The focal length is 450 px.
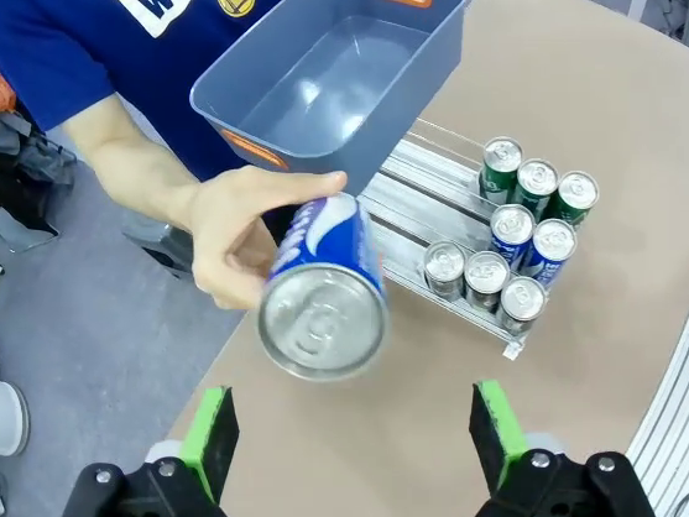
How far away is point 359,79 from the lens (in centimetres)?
49.5

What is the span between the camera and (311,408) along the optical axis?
0.62 metres

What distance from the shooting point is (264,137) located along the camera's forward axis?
0.48 metres

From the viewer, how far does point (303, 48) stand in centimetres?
50.3

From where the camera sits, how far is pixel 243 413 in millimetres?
644

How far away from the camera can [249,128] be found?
0.48 m

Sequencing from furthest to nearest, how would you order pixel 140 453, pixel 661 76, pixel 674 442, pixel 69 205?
pixel 69 205 → pixel 140 453 → pixel 661 76 → pixel 674 442

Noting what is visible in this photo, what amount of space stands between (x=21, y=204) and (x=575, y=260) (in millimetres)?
2234

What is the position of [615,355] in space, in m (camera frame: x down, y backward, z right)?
(0.139, -0.540, 0.382)

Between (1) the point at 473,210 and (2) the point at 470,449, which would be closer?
(2) the point at 470,449

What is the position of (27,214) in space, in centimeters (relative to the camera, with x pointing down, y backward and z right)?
(-21.1, -180.1, -156.0)

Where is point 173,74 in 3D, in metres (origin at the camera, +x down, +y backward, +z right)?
(-0.231, -0.502, -0.216)

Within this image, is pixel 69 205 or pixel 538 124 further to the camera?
pixel 69 205

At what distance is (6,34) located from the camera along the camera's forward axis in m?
0.34

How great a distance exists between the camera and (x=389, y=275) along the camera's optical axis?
65.4 cm

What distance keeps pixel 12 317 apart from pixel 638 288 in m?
2.68

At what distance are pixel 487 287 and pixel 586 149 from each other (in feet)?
1.14

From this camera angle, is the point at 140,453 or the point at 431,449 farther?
the point at 140,453

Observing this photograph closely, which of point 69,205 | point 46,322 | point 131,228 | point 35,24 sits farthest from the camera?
point 69,205

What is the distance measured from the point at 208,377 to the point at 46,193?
2004 millimetres

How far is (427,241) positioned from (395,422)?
0.875ft

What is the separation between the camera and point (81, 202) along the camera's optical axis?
2.08m

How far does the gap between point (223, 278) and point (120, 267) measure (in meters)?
1.83
